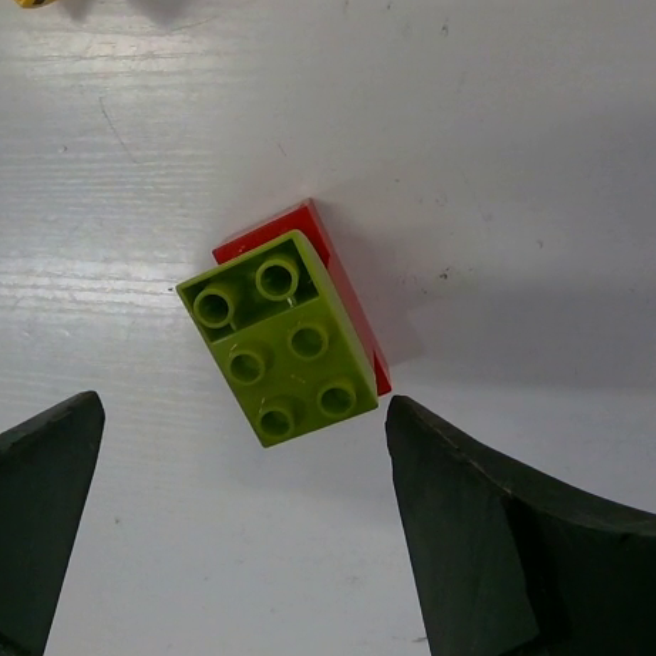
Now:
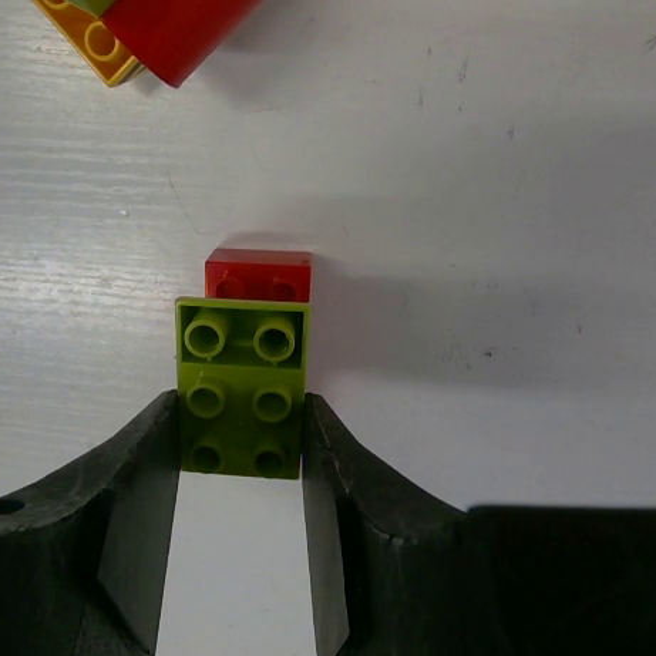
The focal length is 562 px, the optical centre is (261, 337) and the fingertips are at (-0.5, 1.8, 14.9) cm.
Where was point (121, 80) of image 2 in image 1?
[37, 2]
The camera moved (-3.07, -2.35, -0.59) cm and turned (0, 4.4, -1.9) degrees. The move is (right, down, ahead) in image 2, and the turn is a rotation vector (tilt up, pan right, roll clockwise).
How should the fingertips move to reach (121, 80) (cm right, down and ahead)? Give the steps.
Same point in image 1: (37, 2)
Lens distortion: small
Corrected for the turn = (37, 2) rotated by (0, -4.4, 1.9) degrees = (-3, -18)
Shift in x = -3 - 121 = -124 px
Pixels from centre = -3 - 261 = -264 px
Depth = (focal length * move right - pixels from centre * move ahead) / shift = (562 * (-3.07) - (-264) * (-0.59)) / (-124) = (-1725.34 - 155.76) / (-124) = -1881.1 / (-124) = 15.2 cm
Right of the camera = (x - centre x) * depth / focal length = (121 - 261) * 15.2 / 562 = -3.8 cm
Down from the camera = (y - centre y) * depth / focal length = (80 - 337) * 15.2 / 562 = -7.0 cm
Offset = (right, down, depth) - fingertips = (-3.8, -7.0, 15.2) - (-0.5, 1.8, 14.9) = (-3.3, -8.8, 0.3) cm
Between the fingers? no
